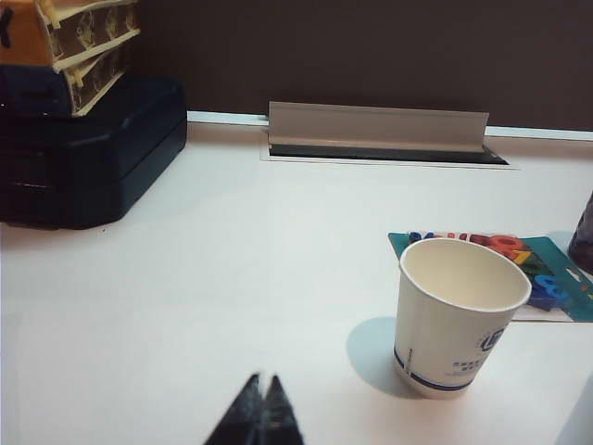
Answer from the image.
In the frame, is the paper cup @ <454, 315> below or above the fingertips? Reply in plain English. In the frame, the paper cup @ <454, 315> is above the fingertips.
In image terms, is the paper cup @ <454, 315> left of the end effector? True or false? False.
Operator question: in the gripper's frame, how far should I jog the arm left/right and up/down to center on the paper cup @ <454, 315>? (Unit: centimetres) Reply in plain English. To center the paper cup @ <454, 315> on the tool axis, the gripper moves 9.0 cm to the right and 7.6 cm down.
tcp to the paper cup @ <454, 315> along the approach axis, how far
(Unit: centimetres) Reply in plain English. Along the gripper's pointing direction, the paper cup @ <454, 315> lies ahead of the fingertips by 11.3 cm.
